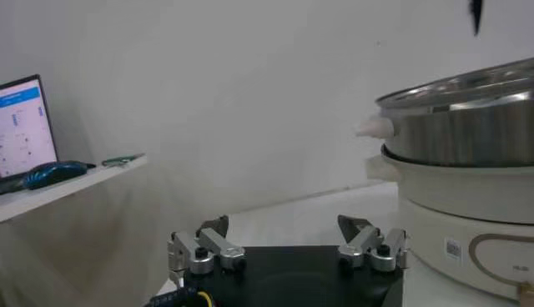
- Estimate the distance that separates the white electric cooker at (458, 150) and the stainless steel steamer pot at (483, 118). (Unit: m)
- about 0.036 metres
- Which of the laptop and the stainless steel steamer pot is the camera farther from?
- the laptop
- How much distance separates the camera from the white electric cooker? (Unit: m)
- about 0.262 metres
